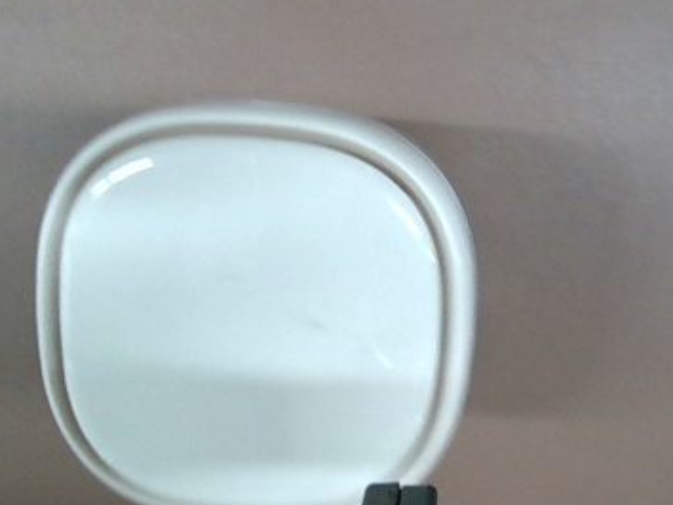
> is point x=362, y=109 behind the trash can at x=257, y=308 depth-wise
yes
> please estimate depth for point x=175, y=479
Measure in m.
0.25 meters
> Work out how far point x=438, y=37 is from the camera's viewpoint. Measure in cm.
33 centimeters
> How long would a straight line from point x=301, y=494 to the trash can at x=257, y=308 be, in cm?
6 centimeters
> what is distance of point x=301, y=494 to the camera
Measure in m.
0.24 meters
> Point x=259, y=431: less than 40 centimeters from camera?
yes
